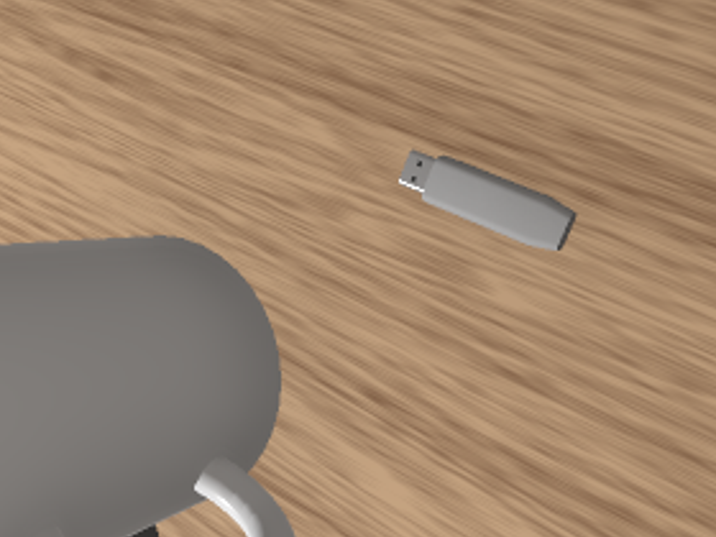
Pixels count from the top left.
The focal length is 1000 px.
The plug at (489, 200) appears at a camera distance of 21.8 centimeters.
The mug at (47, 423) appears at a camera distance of 17.1 centimeters.
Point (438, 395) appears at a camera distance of 23.3 centimeters.
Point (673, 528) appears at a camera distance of 21.4 centimeters.
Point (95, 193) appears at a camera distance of 27.0 centimeters.
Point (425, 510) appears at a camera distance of 23.6 centimeters.
